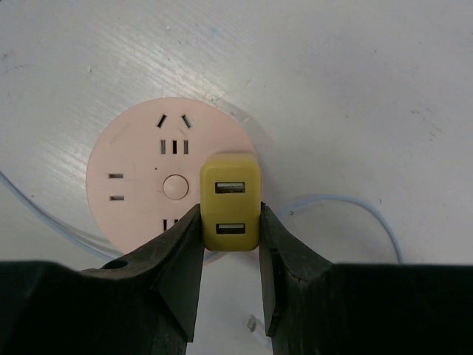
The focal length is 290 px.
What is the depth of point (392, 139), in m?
0.193
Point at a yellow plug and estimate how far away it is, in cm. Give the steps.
Pixel: (230, 175)
Edge pixels: (200, 202), (260, 202)
Apparent size = 260 - 200 = 60 px
True size ≈ 2.7 cm
Depth = focal length × true size / apparent size = 290 × 2.7 / 60 = 13.1 cm
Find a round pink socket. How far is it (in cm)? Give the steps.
Pixel: (148, 155)
Edge pixels: (94, 216), (216, 108)
Apparent size = √((216 - 94)² + (216 - 108)²) = 163 px
True size ≈ 8.9 cm
Depth = focal length × true size / apparent size = 290 × 8.9 / 163 = 15.8 cm
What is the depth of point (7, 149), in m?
0.175
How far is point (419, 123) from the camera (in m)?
0.193
